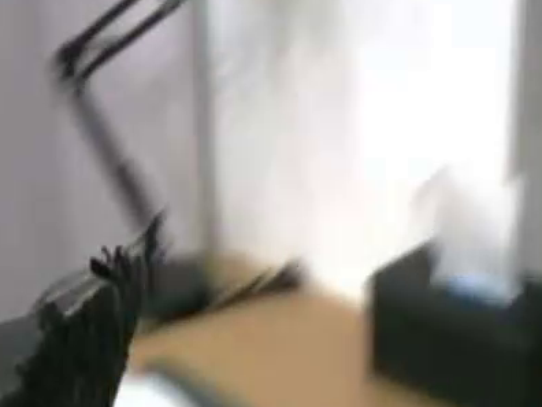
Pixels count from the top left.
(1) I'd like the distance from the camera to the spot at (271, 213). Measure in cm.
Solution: 104.3 cm.
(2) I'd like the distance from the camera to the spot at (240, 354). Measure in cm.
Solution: 83.7 cm.
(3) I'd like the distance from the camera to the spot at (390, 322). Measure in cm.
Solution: 73.8 cm.
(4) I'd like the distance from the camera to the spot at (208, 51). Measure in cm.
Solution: 107.9 cm.
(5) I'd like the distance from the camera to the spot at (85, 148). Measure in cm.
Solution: 130.8 cm.
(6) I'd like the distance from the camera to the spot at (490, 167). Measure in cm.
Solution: 75.2 cm.
